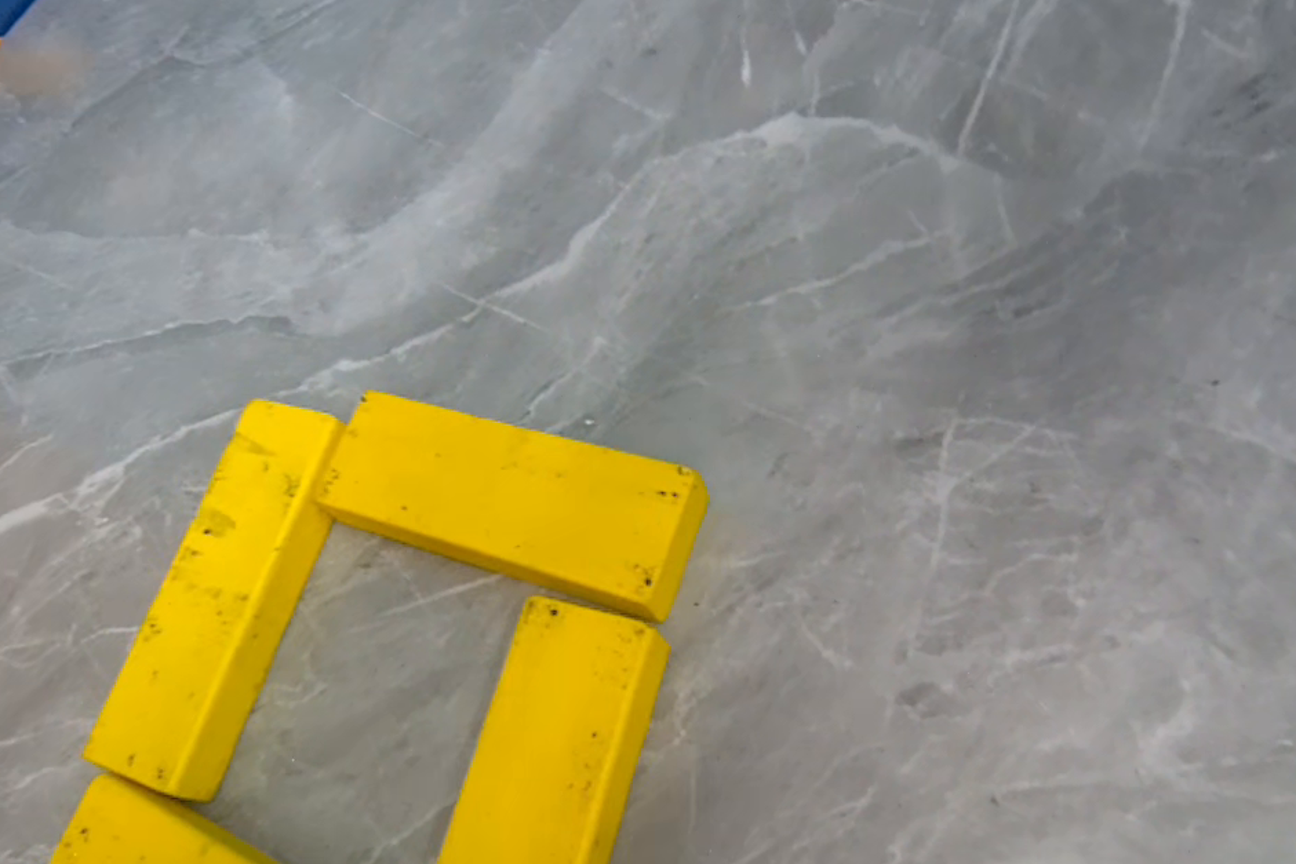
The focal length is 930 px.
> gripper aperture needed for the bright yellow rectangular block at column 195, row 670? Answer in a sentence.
In reality, the bright yellow rectangular block at column 195, row 670 is 3.2 cm wide.
